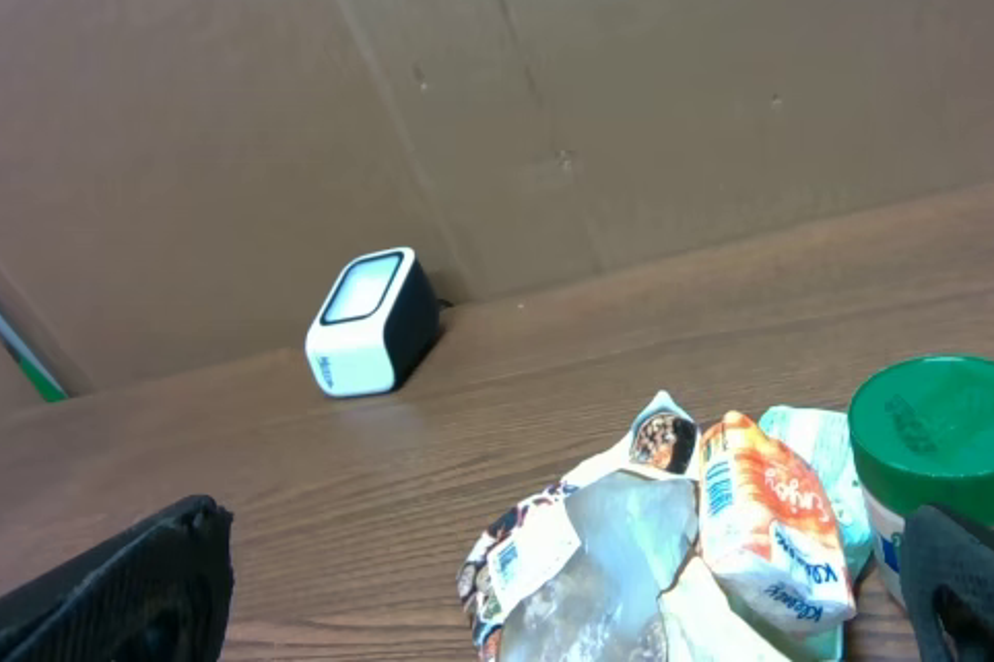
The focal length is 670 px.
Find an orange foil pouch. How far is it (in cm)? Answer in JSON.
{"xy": [768, 531], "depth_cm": 24.4}
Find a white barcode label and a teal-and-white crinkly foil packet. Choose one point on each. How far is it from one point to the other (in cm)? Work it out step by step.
White barcode label: at (539, 547), depth ~ 31.7 cm
Teal-and-white crinkly foil packet: at (809, 432), depth ~ 31.6 cm
Difference across the image ~ 13.9 cm
Depth difference = 31.7 - 31.6 = 0.1 cm
Straight-line distance = sqrt(difference across the image**2 + depth difference**2) = sqrt(13.9**2 + 0.1**2) = 13.9 cm
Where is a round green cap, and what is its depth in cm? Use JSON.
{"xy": [951, 415], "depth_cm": 23.1}
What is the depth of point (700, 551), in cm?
24.8
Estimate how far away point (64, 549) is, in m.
0.54
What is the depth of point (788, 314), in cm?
48.4
